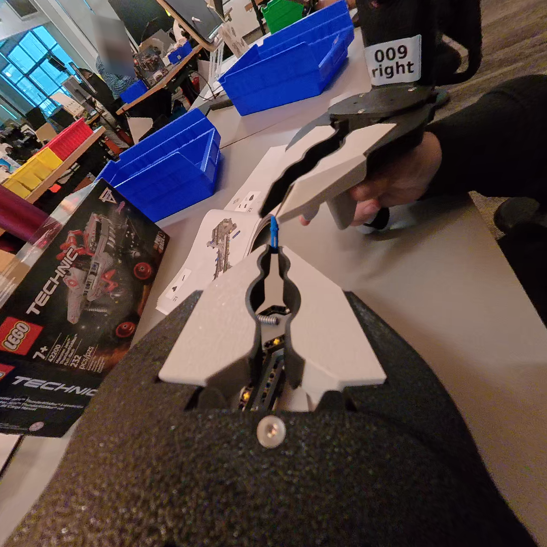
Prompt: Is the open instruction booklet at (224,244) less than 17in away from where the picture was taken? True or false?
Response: true

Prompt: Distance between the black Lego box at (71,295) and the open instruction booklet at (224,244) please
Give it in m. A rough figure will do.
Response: 0.19m

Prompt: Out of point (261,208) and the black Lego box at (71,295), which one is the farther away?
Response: the black Lego box at (71,295)

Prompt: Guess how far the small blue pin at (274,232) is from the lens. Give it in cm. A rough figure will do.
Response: 14cm

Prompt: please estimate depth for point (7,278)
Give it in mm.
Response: 264mm

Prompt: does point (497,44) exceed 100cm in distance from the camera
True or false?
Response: true

